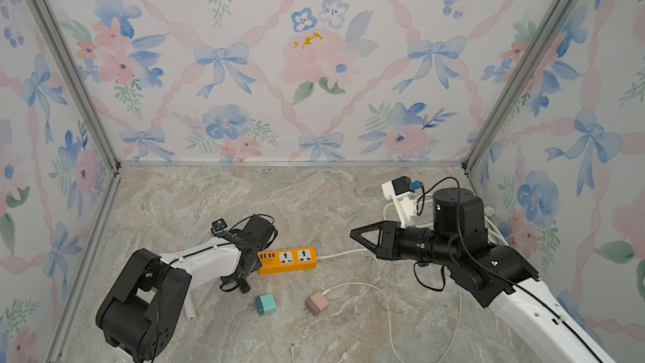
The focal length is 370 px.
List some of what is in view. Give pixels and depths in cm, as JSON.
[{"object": "teal charger adapter", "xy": [265, 303], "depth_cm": 90.6}, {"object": "pink charger adapter", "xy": [315, 304], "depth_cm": 90.3}]
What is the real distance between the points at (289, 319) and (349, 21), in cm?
74.4
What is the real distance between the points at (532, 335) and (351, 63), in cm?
76.1
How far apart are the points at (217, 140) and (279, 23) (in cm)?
41.8
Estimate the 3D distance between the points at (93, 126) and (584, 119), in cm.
125.7
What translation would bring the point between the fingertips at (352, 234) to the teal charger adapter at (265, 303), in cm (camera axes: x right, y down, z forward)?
-16.9, 18.4, 18.6
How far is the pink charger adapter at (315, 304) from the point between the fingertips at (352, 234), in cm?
26.4
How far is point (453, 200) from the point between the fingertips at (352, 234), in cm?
21.2
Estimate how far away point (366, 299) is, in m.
0.941
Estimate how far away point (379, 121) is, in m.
1.140
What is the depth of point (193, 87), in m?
1.050
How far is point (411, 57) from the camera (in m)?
0.984
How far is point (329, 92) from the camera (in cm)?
106.5
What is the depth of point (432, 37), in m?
0.946
